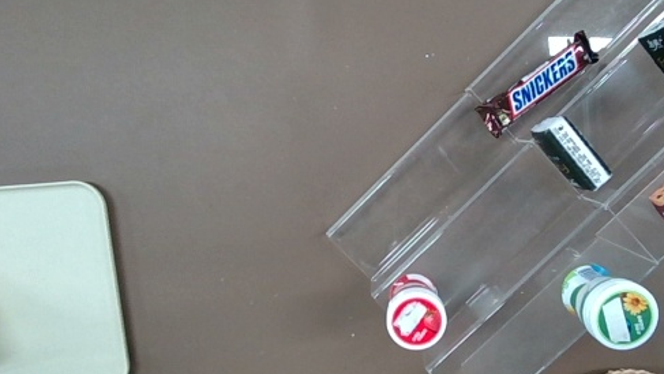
For the green-and-white tub and the candy bar, which is farther from the camera?
The candy bar.
What would you say the width of the green-and-white tub is (meters)? A rough figure will do.
I'd estimate 0.05 m.
Looking at this picture, how long is the green-and-white tub (meters)? A rough figure will do.
Probably 0.08 m.
